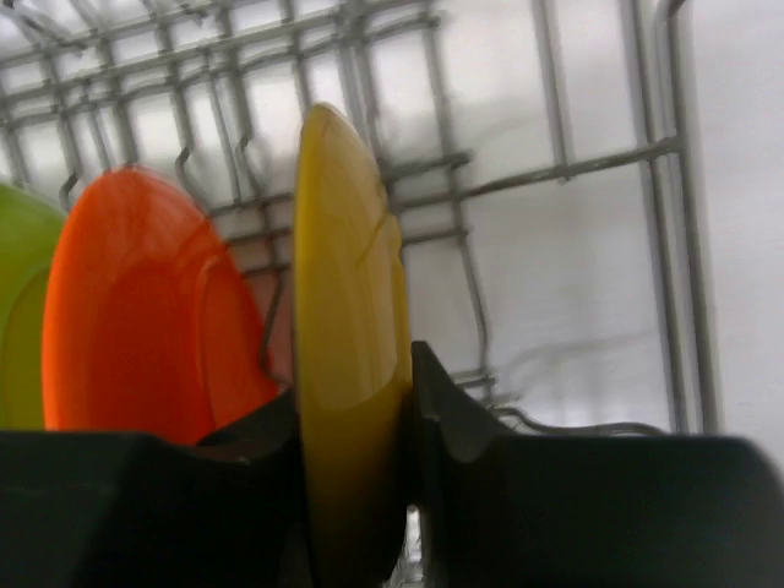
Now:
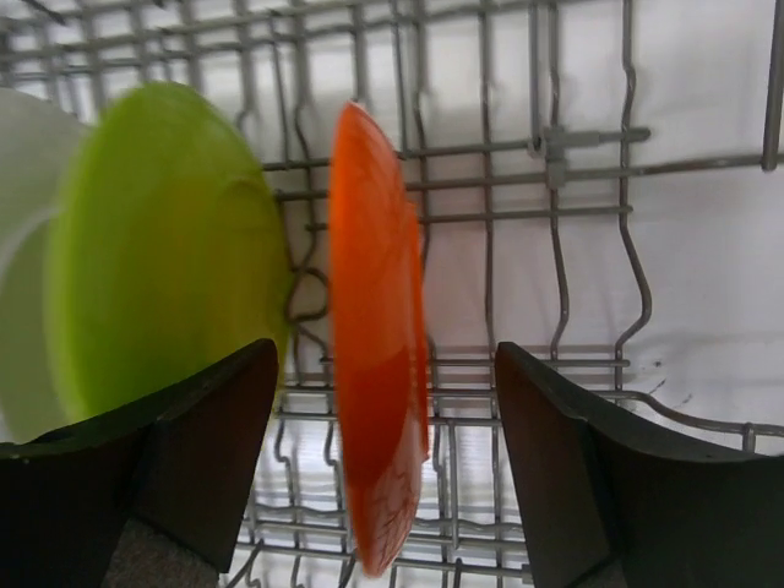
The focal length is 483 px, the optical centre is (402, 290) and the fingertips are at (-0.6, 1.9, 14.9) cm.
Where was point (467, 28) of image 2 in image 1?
[283, 73]
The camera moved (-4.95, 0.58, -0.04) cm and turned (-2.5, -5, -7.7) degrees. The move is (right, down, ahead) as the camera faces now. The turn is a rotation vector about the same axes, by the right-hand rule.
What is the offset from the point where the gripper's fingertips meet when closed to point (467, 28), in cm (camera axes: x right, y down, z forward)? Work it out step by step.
Same point in image 1: (283, 73)
Lens distortion: small
Corrected for the turn = (283, 73) rotated by (2.5, 5, 7.7) degrees = (356, 39)
Parallax in x = 356 - 467 = -111 px
Pixels from centre = 356 - 402 = -46 px
Depth = (focal length · move right - pixels from centre · move ahead) / parallax = (483 · (-4.95) - (-46) · (-0.04)) / (-111) = (-2390.85 - 1.84) / (-111) = -2392.69 / (-111) = 21.6 cm
Right of the camera = (x - centre x) · depth / focal length = (467 - 402) · 21.6 / 483 = 2.9 cm
Down from the camera = (y - centre y) · depth / focal length = (28 - 290) · 21.6 / 483 = -11.7 cm
From the fingertips = (right, down, depth) - fingertips = (2.9, -11.7, 21.6) - (-0.6, 1.9, 14.9) = (3.5, -13.6, 6.7) cm
Between the fingers? no
